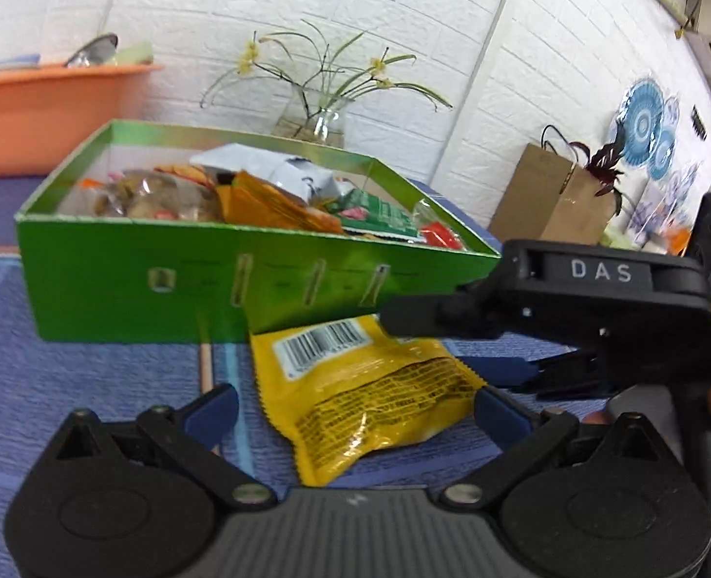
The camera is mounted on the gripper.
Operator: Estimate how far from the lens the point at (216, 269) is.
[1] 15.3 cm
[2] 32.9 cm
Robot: [1]
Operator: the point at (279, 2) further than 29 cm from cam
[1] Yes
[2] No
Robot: [1]
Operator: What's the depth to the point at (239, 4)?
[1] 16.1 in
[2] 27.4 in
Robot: [1]
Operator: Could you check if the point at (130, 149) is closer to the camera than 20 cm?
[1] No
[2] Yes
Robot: [1]
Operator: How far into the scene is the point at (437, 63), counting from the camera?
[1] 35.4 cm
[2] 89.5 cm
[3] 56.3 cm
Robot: [3]
